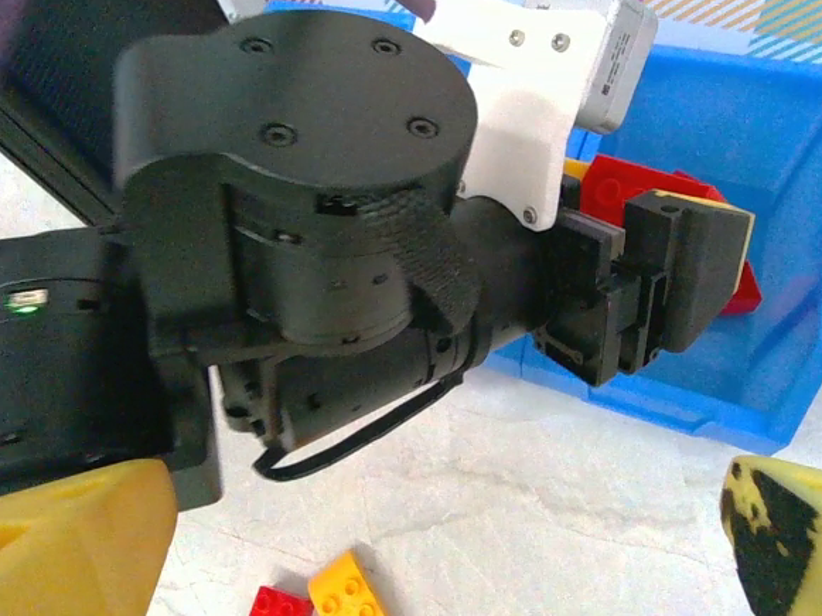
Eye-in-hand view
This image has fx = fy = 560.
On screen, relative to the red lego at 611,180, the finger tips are lower.
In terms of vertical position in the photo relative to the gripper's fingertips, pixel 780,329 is further up.
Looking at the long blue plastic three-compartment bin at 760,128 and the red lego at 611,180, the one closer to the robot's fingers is the red lego.
